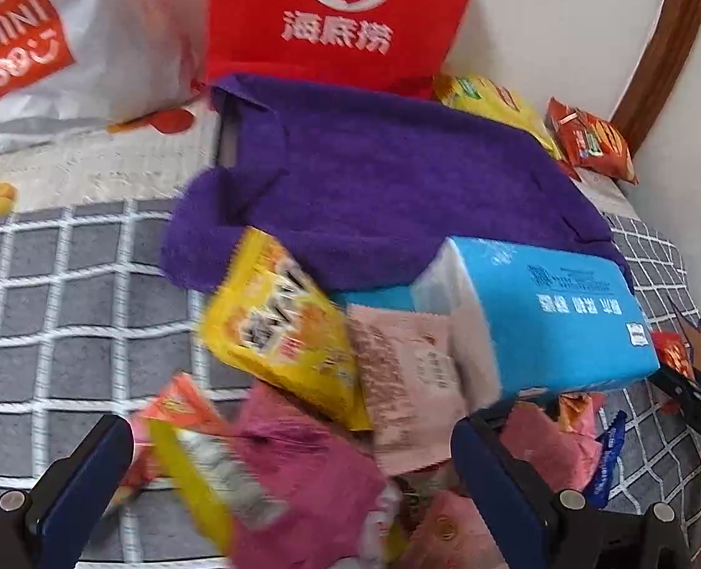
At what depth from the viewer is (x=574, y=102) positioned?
0.522 m

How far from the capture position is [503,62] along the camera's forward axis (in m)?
0.457

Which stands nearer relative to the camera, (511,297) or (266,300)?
(266,300)

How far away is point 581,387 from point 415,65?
309mm

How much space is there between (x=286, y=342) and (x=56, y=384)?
119 millimetres

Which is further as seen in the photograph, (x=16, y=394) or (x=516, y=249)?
(x=516, y=249)

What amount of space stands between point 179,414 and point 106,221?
0.438ft

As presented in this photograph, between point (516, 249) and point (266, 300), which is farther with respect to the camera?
point (516, 249)

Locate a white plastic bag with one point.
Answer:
[38,8]

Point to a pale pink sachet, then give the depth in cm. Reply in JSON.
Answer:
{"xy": [409, 375], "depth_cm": 16.0}

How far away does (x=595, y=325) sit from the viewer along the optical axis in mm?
182

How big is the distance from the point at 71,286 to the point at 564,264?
0.926 feet

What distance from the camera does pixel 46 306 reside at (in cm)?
16.1

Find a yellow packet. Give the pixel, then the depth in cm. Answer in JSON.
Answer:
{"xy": [281, 338], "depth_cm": 15.1}

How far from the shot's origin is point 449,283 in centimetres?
19.3

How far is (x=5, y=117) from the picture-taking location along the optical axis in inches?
8.05

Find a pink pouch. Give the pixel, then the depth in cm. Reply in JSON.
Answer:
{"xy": [319, 512], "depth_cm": 9.3}

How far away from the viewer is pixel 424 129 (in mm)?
360

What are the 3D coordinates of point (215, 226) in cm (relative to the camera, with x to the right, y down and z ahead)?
(-6.5, -2.9, 17.9)

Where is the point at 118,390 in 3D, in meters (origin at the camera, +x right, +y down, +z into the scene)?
(-0.109, 0.049, 0.152)

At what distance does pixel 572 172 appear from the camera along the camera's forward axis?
0.458 metres
